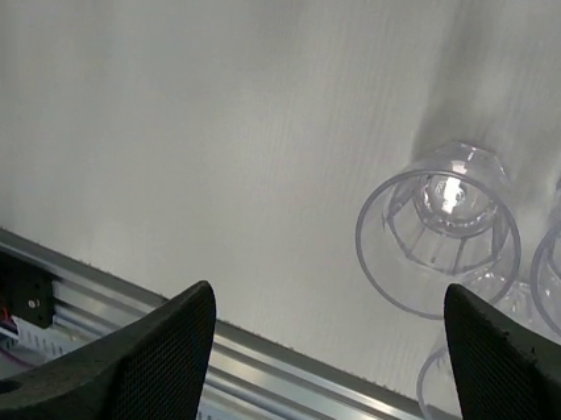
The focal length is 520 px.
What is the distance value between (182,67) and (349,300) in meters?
0.211

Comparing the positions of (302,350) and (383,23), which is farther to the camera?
(302,350)

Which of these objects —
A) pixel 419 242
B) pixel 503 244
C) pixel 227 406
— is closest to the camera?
pixel 503 244

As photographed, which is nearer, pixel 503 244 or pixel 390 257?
pixel 503 244

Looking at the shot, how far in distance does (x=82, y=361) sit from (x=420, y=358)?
1.102 feet

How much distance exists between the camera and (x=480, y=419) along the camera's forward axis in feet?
0.345

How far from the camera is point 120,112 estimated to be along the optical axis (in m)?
0.423

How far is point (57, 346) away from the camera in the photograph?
1.909ft

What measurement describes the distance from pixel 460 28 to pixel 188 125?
0.679 ft

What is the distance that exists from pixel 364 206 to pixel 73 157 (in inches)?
10.37

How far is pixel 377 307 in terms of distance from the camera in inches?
15.09

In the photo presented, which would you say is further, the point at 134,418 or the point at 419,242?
the point at 419,242

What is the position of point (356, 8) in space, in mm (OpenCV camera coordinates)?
(46, -122, 313)

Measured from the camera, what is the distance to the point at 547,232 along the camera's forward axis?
0.303 m

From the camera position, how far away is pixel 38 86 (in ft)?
1.479

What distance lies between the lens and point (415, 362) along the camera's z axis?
1.267ft

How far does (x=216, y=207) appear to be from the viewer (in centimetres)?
41.5

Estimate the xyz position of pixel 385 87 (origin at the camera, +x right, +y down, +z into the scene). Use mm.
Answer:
(66, -77, 322)

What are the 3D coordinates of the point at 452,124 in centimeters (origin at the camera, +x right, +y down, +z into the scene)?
(10.6, -5.3, 31.1)

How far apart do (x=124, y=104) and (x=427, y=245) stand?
0.256 m

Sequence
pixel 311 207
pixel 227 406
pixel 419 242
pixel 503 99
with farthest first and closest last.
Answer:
pixel 227 406
pixel 311 207
pixel 419 242
pixel 503 99

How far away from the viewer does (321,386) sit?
43.7 cm

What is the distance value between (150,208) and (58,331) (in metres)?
0.218
